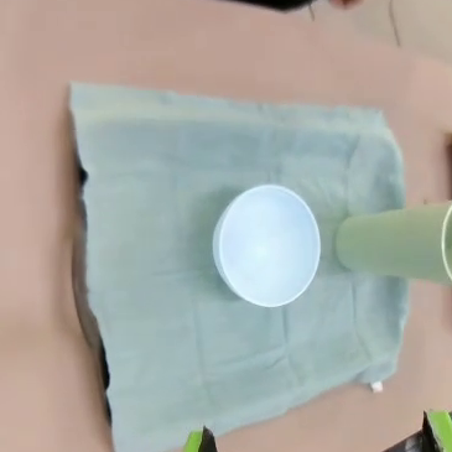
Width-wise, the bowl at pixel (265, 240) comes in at 0.113 m.
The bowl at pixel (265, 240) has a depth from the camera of 0.458 m.
